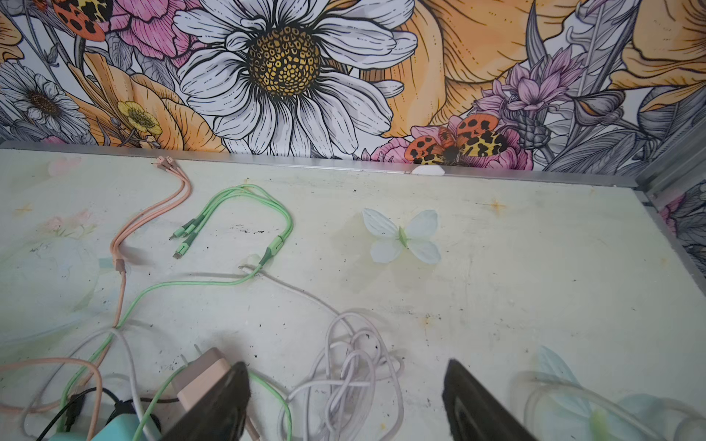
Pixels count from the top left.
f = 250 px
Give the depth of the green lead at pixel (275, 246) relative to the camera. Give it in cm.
Around 31.3 centimetres.

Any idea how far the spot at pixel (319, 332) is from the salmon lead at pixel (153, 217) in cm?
Looks like 29.1 centimetres.

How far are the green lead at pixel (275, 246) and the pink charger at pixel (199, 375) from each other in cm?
Around 14.5 centimetres.

